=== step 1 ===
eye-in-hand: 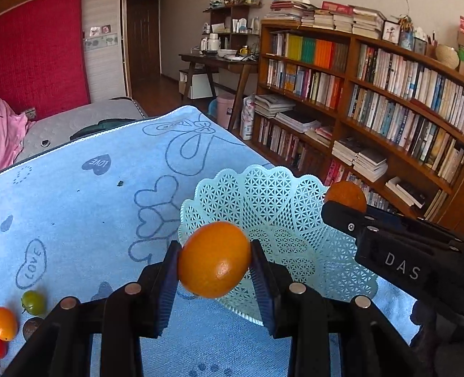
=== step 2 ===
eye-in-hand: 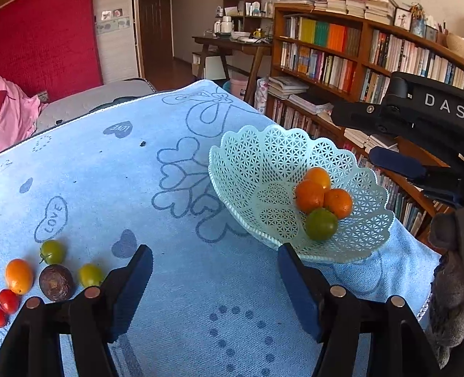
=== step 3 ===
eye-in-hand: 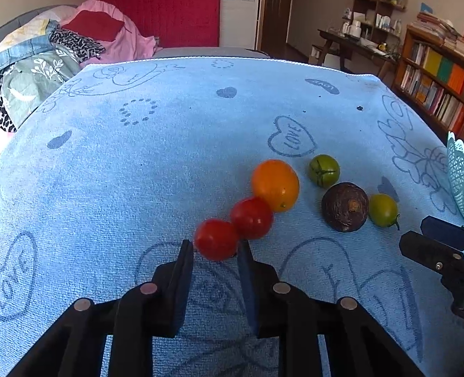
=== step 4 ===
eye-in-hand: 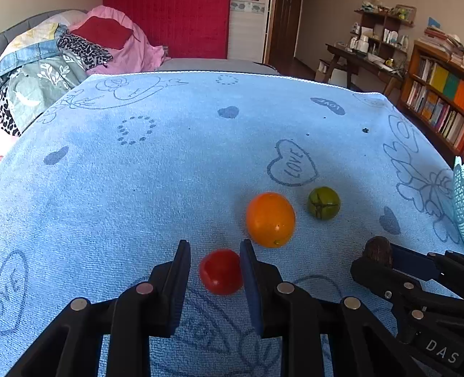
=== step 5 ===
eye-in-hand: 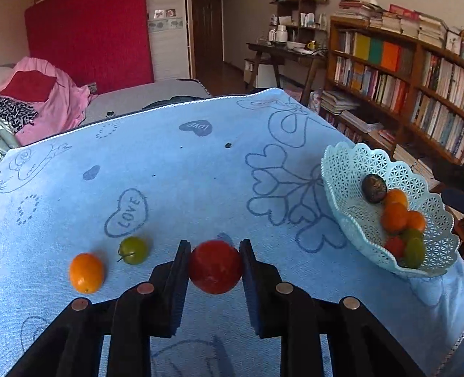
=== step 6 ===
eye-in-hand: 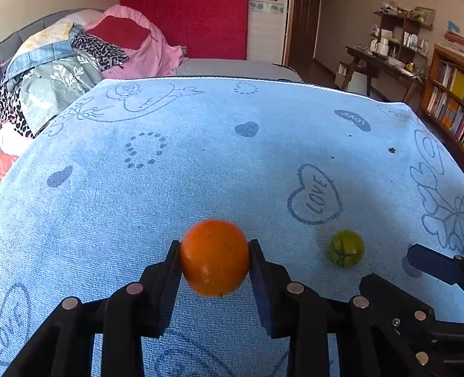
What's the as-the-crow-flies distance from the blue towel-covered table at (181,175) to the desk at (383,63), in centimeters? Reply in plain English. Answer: Looks like 205.7 centimeters.
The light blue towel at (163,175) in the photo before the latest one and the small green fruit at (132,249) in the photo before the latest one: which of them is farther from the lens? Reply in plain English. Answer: The farther one is the light blue towel.
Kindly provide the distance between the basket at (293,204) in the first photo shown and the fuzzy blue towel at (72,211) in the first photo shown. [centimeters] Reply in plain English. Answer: ~32.3 centimeters
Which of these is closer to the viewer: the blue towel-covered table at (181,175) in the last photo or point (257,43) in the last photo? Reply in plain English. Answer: The blue towel-covered table at (181,175) in the last photo, I think.
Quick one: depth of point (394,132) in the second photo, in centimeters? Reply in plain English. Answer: Around 9.7 centimeters.
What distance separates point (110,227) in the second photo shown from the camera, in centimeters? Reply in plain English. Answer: It's about 23.0 centimeters away.
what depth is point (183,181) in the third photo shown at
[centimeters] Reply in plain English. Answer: It's about 17.8 centimeters away.
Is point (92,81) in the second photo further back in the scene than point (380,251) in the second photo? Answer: Yes
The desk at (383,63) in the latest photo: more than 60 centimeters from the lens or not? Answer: Yes
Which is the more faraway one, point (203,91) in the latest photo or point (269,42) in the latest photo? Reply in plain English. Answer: Probably point (269,42) in the latest photo.
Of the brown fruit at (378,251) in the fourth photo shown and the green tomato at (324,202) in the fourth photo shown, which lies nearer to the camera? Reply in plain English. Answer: The nearer one is the brown fruit.
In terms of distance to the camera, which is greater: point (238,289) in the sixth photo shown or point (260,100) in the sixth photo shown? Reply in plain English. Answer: Point (260,100) in the sixth photo shown is deeper.
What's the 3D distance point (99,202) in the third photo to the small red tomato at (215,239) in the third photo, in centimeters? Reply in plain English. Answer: Roughly 10.0 centimeters in a straight line.
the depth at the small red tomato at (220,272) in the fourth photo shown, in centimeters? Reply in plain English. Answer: Around 12.0 centimeters.
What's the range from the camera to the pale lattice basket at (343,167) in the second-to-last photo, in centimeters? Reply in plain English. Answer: Its depth is about 27.8 centimeters.
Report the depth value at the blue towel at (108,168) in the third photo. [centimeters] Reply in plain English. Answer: Depth: 17.8 centimeters.
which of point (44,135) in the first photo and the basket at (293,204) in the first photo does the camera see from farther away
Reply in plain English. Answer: Point (44,135) in the first photo, by depth.
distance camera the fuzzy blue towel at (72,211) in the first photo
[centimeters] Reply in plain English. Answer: That's 27.2 centimeters.
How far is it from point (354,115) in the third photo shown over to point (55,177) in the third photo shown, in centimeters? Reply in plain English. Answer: Best guess: 40.6 centimeters.
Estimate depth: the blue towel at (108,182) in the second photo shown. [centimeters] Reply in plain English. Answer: It's 28.3 centimeters away.
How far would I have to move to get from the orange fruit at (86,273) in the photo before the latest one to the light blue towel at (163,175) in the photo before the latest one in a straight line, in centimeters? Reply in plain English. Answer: approx 18.0 centimeters
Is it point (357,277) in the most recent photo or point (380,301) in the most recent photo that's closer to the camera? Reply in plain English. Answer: Looks like point (380,301) in the most recent photo.
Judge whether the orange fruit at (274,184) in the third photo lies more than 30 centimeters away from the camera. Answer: No
